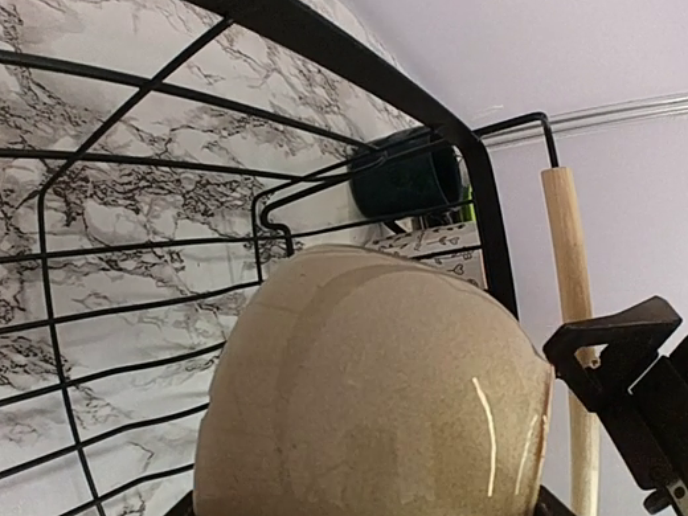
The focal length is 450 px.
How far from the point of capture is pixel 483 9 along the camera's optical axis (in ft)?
1.69

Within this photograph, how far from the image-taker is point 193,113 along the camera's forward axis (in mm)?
264

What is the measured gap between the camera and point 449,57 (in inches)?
24.52

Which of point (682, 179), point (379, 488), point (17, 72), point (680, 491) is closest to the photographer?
point (379, 488)

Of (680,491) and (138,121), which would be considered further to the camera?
(138,121)

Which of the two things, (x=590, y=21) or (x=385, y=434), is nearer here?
(x=385, y=434)

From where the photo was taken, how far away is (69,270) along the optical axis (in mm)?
182

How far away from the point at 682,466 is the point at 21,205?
12.71 inches

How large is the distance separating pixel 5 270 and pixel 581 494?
0.31 m

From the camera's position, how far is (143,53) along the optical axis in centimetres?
23.2

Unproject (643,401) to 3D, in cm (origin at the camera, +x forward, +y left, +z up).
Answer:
(17.9, -14.9, -7.0)

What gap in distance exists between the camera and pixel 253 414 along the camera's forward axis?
2.92 inches

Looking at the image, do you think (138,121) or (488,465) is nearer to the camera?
(488,465)

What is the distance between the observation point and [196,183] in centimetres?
26.0

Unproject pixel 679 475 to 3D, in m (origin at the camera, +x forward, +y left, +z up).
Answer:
(0.147, -0.153, -0.098)

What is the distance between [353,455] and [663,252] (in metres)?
0.84

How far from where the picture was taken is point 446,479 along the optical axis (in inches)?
2.79

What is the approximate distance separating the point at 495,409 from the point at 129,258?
0.644ft

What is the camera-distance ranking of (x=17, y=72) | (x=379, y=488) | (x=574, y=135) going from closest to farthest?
1. (x=379, y=488)
2. (x=17, y=72)
3. (x=574, y=135)

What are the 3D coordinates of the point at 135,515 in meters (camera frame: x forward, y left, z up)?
(0.181, 0.106, -0.126)

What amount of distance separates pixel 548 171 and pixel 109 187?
0.773 feet

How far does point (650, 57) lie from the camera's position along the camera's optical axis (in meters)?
0.57

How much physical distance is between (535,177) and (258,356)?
87.2 centimetres
